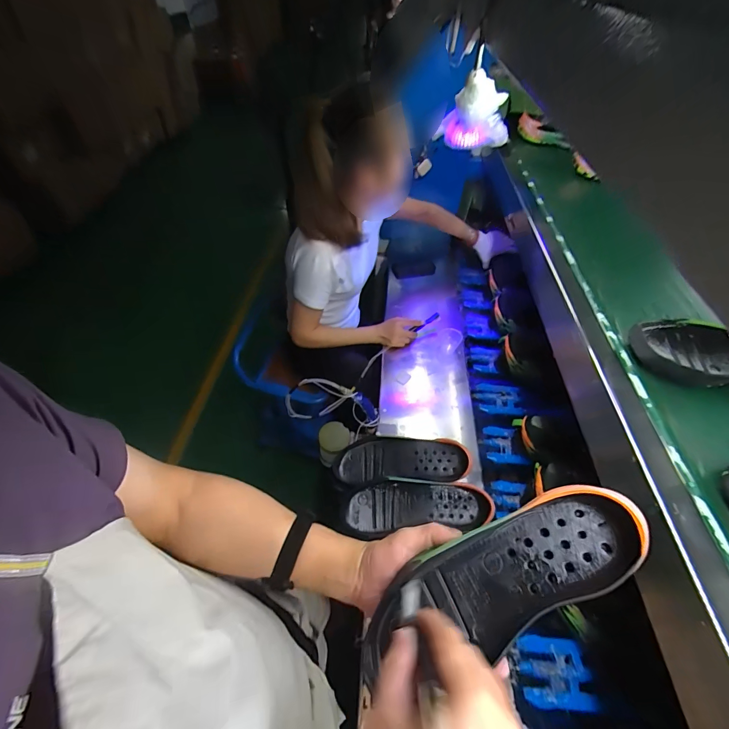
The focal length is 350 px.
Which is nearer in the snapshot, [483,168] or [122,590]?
[122,590]

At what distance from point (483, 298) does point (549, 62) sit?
24.89 inches

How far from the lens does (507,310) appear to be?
3.650ft

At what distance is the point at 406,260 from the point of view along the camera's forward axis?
153.7cm

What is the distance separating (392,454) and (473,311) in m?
0.701

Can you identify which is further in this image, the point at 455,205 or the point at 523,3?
the point at 455,205

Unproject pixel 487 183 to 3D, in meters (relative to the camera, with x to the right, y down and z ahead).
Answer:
(0.440, -0.645, 1.268)

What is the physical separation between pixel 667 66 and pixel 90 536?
4.805 feet

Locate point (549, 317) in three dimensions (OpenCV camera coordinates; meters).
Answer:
(0.513, -0.131, 0.981)

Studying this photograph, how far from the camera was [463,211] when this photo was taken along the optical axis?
1.375 meters

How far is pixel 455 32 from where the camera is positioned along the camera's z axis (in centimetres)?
96.0

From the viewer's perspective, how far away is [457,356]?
40.54 inches

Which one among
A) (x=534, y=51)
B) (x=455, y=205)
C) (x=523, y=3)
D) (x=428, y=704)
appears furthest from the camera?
(x=455, y=205)

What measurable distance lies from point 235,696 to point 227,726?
0.023 meters

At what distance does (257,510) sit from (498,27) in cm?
96.4

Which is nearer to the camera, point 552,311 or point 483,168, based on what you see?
point 552,311

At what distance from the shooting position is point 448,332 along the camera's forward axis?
1045 mm

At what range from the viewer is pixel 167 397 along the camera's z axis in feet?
5.863

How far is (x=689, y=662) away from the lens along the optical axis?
1.938 ft

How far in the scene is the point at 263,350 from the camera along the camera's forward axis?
1.306 meters

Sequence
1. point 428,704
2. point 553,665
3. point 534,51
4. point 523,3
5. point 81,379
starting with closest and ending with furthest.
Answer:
point 428,704, point 553,665, point 523,3, point 534,51, point 81,379

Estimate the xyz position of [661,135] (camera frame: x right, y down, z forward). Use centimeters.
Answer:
(84.2, -65.1, 101.2)

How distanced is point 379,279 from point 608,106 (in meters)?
0.937
